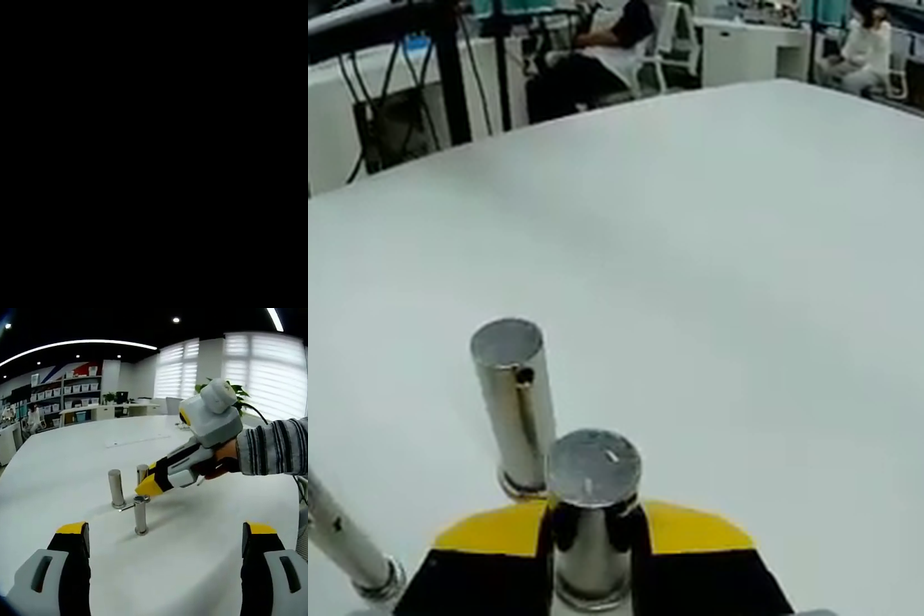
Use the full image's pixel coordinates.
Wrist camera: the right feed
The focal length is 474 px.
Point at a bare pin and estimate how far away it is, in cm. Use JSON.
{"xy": [512, 403], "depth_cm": 12.6}
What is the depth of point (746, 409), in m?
0.178
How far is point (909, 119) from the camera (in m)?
0.619
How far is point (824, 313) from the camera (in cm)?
22.3
